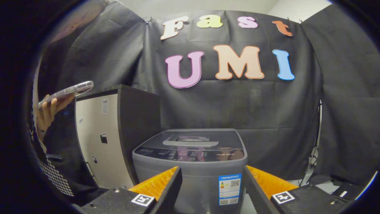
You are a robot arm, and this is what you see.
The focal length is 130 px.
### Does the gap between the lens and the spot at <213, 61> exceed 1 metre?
no

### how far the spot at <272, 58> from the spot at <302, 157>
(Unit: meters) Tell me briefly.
About 0.901 metres.

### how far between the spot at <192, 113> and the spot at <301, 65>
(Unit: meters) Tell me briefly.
Approximately 0.920 metres.

